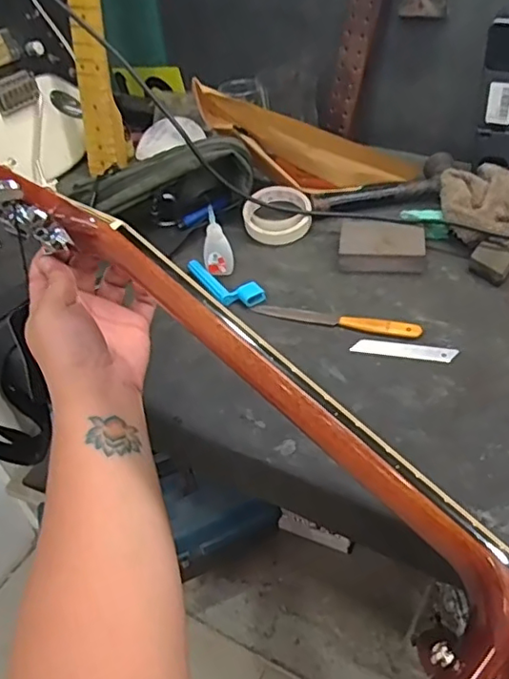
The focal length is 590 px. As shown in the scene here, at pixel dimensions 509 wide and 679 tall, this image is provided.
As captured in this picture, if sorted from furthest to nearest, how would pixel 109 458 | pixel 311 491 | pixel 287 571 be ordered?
pixel 287 571, pixel 311 491, pixel 109 458

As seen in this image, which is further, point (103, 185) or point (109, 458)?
point (103, 185)

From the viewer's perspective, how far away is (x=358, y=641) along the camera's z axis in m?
1.08

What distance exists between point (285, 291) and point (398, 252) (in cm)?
14.1

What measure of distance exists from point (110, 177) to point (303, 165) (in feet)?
0.87

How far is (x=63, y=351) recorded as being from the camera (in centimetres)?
44.4

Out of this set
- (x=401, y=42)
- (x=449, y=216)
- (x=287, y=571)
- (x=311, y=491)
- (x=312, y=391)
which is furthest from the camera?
(x=287, y=571)

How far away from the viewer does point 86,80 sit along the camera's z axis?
85.3 cm

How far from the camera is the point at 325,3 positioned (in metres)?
0.81

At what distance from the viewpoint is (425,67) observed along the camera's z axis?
80.1 cm

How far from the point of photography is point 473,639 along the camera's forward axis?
13.22 inches

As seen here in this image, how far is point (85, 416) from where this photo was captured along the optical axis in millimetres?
433

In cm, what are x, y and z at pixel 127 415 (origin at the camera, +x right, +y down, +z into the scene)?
(-9.7, 5.8, 45.1)

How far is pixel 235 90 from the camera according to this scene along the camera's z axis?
0.93 m

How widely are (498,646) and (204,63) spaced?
92.5cm

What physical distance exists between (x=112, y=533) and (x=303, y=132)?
2.011ft

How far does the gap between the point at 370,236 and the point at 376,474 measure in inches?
16.02

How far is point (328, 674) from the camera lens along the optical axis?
3.471 ft

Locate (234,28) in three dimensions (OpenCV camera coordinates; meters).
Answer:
(-0.029, -0.474, 0.911)

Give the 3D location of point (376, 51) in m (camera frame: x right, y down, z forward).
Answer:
(0.167, -0.392, 0.809)

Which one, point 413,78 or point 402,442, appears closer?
point 402,442

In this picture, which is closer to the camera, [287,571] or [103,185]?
[103,185]

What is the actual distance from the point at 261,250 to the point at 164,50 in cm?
46.0
